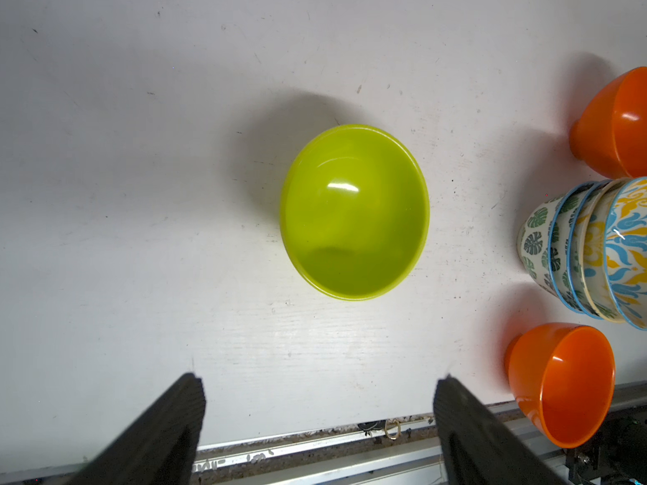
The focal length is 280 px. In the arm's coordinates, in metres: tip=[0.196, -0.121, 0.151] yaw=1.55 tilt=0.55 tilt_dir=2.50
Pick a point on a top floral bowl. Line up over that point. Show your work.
Top floral bowl: pixel (641, 244)
Where the gripper would land: (263, 290)
Error right in the picture ≈ 0.350 m
Error up in the picture ≈ 0.032 m
Picture right, in the arm's axes = (cos(yaw), sin(yaw)) = (cos(1.55), sin(1.55)) = (0.021, 1.000)
Picture up, in the arm's axes = (-sin(yaw), cos(yaw)) = (-1.000, 0.021)
Move = error right × picture right + error up × picture up = 0.350 × (0.021, 1.000) + 0.032 × (-1.000, 0.021) = (-0.025, 0.351) m
Goal = tip + move = (0.196, -0.121) + (-0.025, 0.351) = (0.171, 0.230) m
Distance to move = √((-0.025)² + 0.351²) = 0.352 m
Already lined up (within 0.02 m)? 0.352 ≥ 0.02, so no
